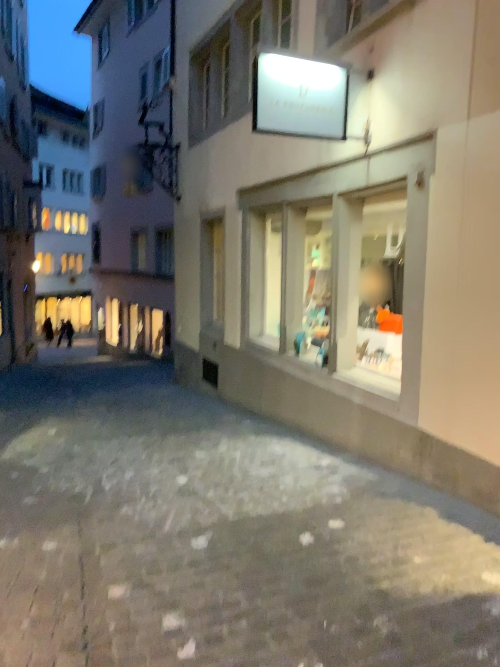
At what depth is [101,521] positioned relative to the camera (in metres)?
3.38

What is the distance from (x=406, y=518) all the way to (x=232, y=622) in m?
1.39

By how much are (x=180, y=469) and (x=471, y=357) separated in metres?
2.34

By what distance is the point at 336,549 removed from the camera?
2887 mm

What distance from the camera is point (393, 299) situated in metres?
4.57

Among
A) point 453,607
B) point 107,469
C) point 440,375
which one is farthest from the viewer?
point 107,469

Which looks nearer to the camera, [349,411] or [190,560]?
[190,560]

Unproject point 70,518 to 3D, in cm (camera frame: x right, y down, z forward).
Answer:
(-110, 119, 343)

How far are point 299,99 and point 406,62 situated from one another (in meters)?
0.81

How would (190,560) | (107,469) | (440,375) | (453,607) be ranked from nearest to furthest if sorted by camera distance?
(453,607)
(190,560)
(440,375)
(107,469)

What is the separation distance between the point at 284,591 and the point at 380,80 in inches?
148

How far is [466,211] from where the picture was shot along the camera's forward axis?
3.52 metres

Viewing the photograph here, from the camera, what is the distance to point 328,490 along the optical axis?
12.5 ft

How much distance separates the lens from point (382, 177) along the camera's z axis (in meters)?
4.35

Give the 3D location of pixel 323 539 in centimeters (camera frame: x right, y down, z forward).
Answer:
(40, 116, 302)

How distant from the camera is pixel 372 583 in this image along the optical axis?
253 cm

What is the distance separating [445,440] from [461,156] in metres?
1.88

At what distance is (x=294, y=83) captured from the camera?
4.18 metres

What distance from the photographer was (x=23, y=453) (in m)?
4.79

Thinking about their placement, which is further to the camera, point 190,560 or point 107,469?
point 107,469

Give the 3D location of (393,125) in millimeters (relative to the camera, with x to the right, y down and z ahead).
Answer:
(1108, -1543, 4262)

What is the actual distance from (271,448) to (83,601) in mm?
2674
